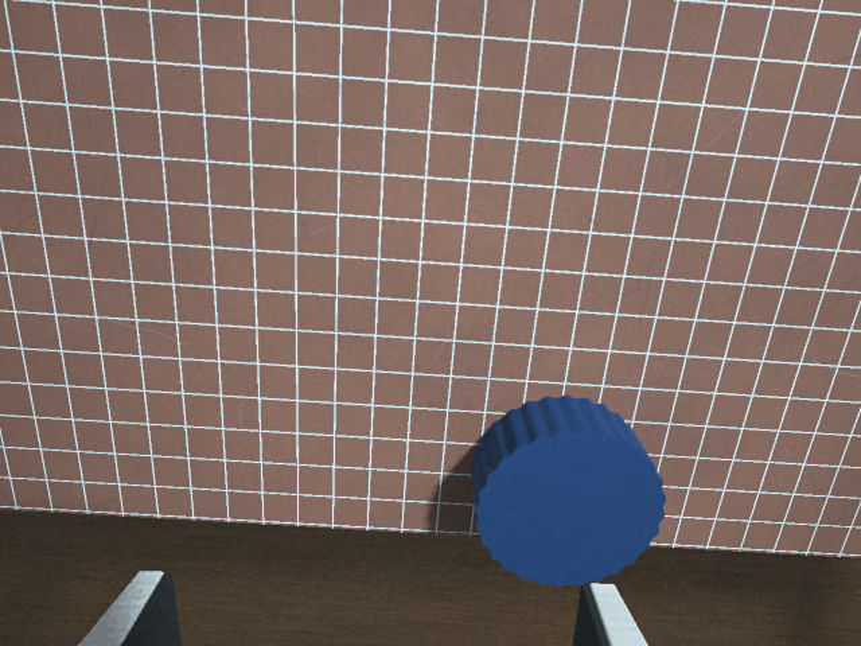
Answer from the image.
How far must the end effector move forward until its tips are level with the cap at (565, 491)? -> 39 millimetres
Does the cap at (565, 491) lie on the left-hand or right-hand side of the gripper? -> right
What forward advance puts the fingertips level with pixel (112, 464)? -> 57 millimetres
What's the horizontal offset of pixel (647, 543) from the tool tip in this view? -> right by 67 millimetres
Relative to the gripper's current aim, how far over and up or down is pixel (304, 319)? -> left by 22 millimetres and up by 42 millimetres
Side of pixel (112, 464) with respect to the end effector: left or right? -> left
